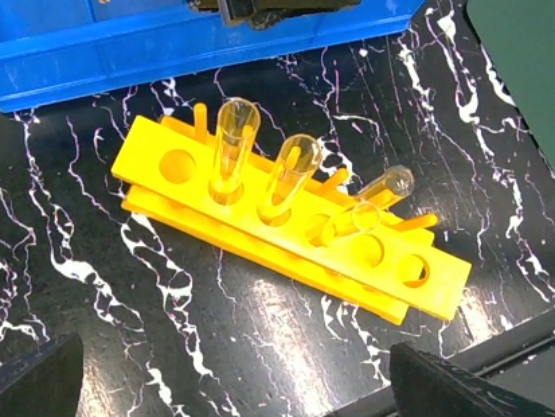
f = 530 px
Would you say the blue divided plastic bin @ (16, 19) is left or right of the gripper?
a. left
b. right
a.
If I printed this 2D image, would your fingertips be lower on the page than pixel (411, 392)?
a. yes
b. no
b.
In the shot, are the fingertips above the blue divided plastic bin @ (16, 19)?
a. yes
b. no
b.
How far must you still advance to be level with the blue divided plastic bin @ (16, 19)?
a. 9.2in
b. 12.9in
b.
